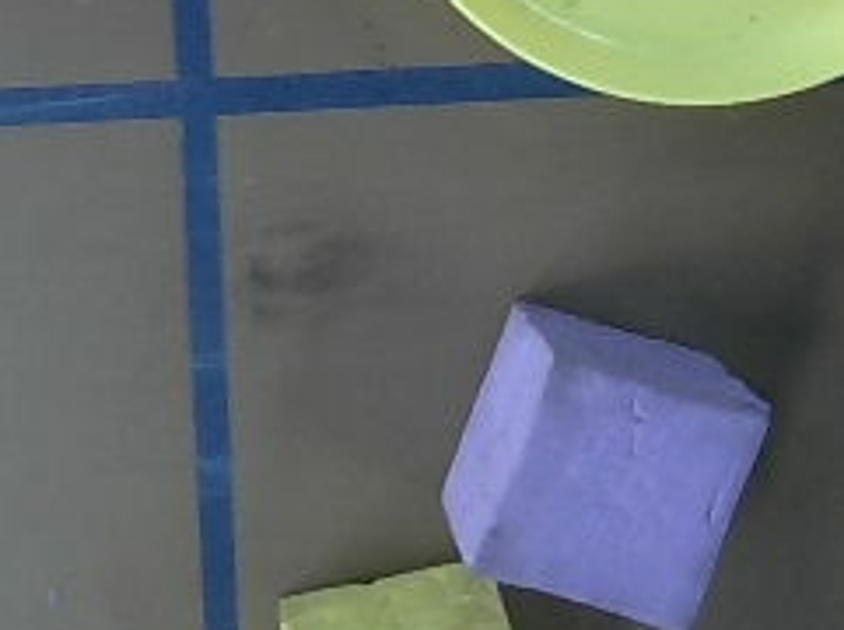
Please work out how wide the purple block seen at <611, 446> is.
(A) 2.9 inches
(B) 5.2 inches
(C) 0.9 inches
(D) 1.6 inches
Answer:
(A)
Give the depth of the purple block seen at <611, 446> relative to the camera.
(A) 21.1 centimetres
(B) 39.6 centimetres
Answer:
(B)
